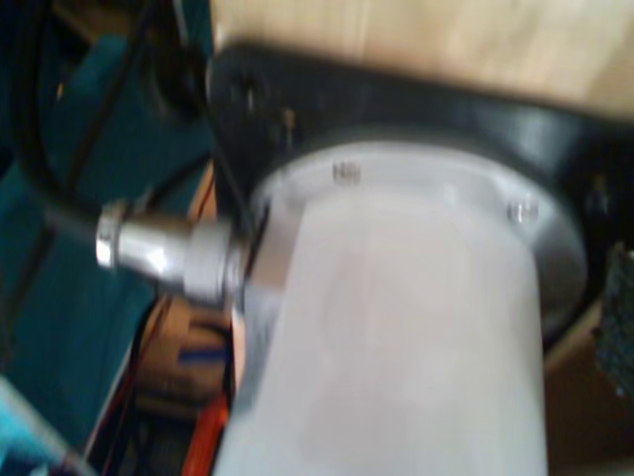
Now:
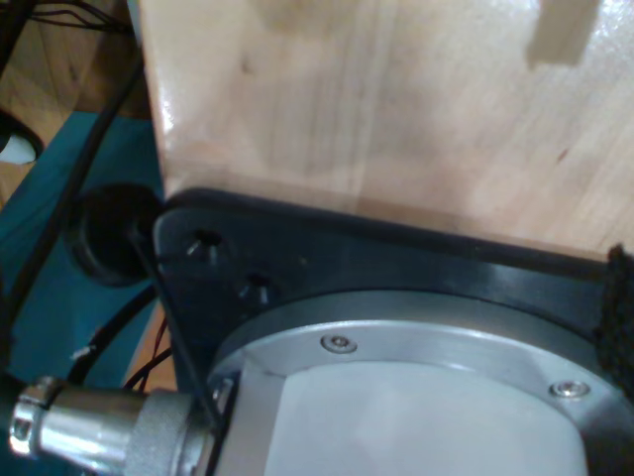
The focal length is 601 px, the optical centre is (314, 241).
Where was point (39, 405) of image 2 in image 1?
[117, 216]
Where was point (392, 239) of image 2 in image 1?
[389, 81]
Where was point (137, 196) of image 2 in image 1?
[192, 52]
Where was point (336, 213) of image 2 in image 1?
[347, 62]
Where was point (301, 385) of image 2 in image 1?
[317, 208]
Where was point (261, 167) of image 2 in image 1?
[290, 20]
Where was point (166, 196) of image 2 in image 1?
[217, 48]
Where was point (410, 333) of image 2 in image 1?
[402, 164]
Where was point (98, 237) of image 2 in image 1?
[164, 80]
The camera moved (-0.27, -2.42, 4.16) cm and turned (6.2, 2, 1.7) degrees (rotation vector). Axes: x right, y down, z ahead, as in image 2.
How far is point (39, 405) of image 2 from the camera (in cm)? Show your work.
Same point in image 1: (117, 216)
Lens distortion: small
With the camera's turn undone = (117, 216) rotated by (-6.2, -2, -1.7) degrees = (93, 287)
Disparity in y = 287 - 405 = -118 px
Pixels from centre = 287 - 241 = 46 px
Depth = (focal length · move down - pixels from centre · move ahead) / disparity = (601 · (-2.42) - 46 · 4.16) / (-118) = (-1454.42 - 191.36) / (-118) = -1645.78 / (-118) = 13.9 cm
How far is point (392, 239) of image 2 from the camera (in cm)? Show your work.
Same point in image 1: (389, 81)
Lens distortion: small
With the camera's turn undone = (389, 81) rotated by (-6.2, -2, -1.7) degrees = (363, 148)
Disparity in y = 148 - 239 = -91 px
Pixels from centre = 148 - 241 = -93 px
Depth = (focal length · move down - pixels from centre · move ahead) / disparity = (601 · (-2.42) - (-93) · 4.16) / (-91) = (-1454.42 - (-386.88)) / (-91) = -1067.54 / (-91) = 11.7 cm
